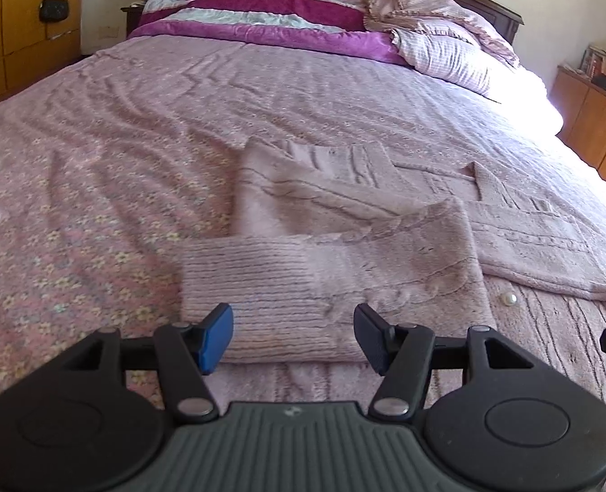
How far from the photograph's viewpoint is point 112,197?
0.261m

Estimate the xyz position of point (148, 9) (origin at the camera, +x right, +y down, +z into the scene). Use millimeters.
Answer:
(-830, -1265, 1327)

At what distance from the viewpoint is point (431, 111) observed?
2.227 ft

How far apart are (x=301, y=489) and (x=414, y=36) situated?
1.309m

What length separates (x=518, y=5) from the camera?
144.1 centimetres

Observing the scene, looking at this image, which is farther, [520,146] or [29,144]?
[520,146]

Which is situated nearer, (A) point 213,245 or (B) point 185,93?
(A) point 213,245

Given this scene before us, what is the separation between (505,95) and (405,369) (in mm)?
1482

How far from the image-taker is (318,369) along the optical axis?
0.177m

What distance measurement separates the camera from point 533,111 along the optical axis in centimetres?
112.1

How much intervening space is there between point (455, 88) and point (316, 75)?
25.77 inches

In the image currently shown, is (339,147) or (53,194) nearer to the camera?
(53,194)

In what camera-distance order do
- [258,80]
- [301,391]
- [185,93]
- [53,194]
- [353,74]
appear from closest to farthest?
[301,391] < [53,194] < [185,93] < [258,80] < [353,74]

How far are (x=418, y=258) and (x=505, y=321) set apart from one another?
91 millimetres

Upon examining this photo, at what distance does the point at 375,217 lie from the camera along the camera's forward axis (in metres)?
0.256

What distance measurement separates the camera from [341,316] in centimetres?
20.0

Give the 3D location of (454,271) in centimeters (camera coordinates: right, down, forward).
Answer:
(11.1, 2.0, 22.8)

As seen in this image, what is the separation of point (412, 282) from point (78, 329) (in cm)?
22.3

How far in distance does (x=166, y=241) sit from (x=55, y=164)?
0.194m

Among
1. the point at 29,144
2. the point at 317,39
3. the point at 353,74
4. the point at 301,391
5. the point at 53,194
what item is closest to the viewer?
the point at 301,391

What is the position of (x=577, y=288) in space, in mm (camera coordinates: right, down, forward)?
(298, 51, 269)

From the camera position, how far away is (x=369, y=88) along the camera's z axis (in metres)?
0.712

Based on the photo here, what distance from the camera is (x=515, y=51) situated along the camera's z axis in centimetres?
167.7
